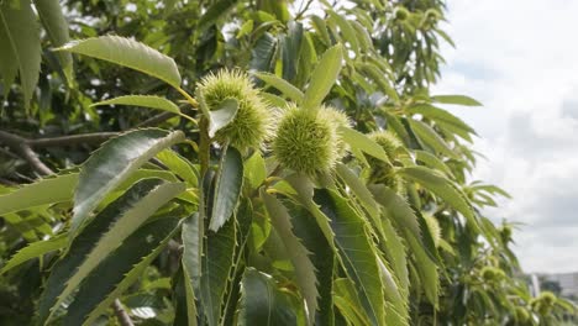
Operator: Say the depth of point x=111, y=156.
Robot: Roughly 57.5cm.
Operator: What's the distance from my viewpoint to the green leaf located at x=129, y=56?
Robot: Roughly 62.7cm.
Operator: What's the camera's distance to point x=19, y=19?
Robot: Roughly 75.0cm.
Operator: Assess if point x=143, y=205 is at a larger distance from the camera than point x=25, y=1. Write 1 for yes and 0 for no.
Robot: 0
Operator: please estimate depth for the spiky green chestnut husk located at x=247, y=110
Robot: Roughly 69.2cm.
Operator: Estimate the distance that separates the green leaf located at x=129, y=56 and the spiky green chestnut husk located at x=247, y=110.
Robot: Roughly 10.2cm.
